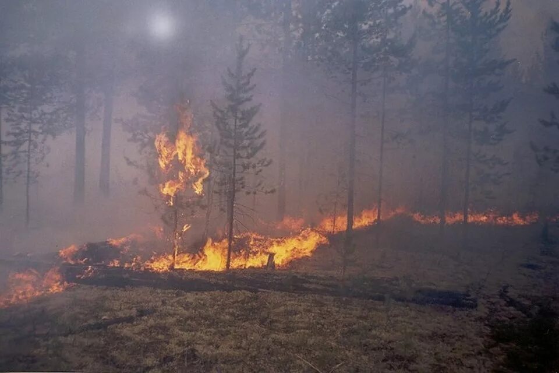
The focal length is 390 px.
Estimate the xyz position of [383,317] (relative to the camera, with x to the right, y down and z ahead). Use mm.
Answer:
(3207, 4033, 11922)

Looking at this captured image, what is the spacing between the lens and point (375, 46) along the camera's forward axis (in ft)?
75.5

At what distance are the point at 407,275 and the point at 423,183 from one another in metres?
25.6

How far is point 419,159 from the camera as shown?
42375mm

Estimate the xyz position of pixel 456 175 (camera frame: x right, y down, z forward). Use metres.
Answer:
(18.98, -1.16, 41.50)

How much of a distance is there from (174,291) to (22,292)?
16.8ft

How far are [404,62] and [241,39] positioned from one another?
41.4 ft

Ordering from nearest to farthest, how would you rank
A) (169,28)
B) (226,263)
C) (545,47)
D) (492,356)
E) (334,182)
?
(492,356) < (226,263) < (169,28) < (334,182) < (545,47)

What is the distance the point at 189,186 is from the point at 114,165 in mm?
33699

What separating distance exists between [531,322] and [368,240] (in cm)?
1215

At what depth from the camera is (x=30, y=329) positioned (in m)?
9.97

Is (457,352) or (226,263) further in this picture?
(226,263)

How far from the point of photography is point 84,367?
834 centimetres

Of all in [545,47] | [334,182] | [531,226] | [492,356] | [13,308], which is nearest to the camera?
[492,356]

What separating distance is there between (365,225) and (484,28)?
16.1 meters

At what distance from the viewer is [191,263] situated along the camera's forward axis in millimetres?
17156

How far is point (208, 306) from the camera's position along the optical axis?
1230cm

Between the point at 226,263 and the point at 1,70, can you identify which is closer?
the point at 226,263

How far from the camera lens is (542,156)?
23.2 metres

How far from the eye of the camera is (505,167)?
46094mm

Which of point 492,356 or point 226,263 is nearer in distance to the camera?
point 492,356

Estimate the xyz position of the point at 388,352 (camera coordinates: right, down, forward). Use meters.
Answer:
(2.73, 4.16, 9.71)

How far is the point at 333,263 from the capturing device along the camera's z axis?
19094mm
